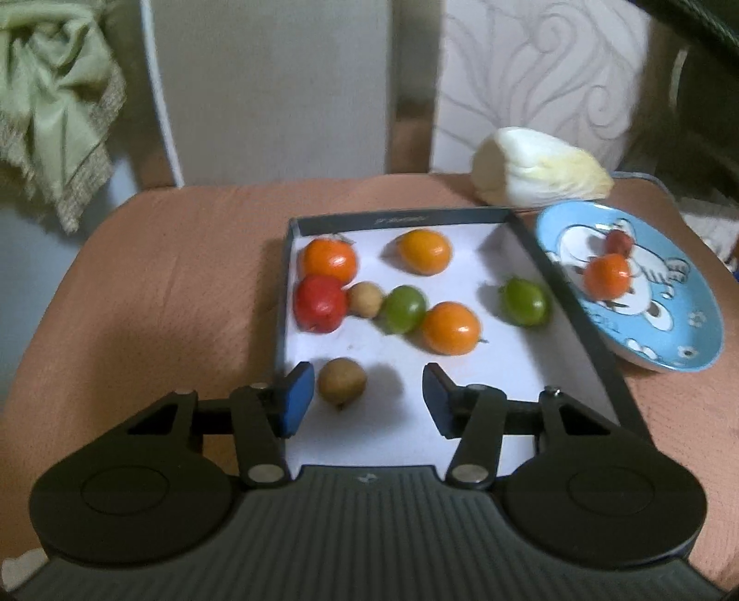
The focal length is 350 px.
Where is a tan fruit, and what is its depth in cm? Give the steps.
Pixel: (342, 378)
Opposite edges: (324, 399), (358, 364)
Span in the image = sqrt((358 - 324)^2 + (399 - 364)^2) = 49 px
Real span ≈ 2.5 cm
Distance = focal length * real span / span in the image = 350 * 2.5 / 49 = 17.9 cm
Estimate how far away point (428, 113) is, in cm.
36.5
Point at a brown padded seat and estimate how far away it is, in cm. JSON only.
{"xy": [167, 299], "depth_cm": 22.9}
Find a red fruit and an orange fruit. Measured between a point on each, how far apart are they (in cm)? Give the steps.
Red fruit: pixel (319, 301), depth ≈ 19.3 cm
Orange fruit: pixel (450, 328), depth ≈ 18.1 cm
Difference in the image plane ≈ 7.3 cm
Depth difference = 19.3 - 18.1 = 1.2 cm
Straight-line distance = sqrt(difference in the image plane^2 + depth difference^2) = sqrt(7.3^2 + 1.2^2) = 7.4 cm
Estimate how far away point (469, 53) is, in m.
0.362
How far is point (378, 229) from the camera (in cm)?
24.4
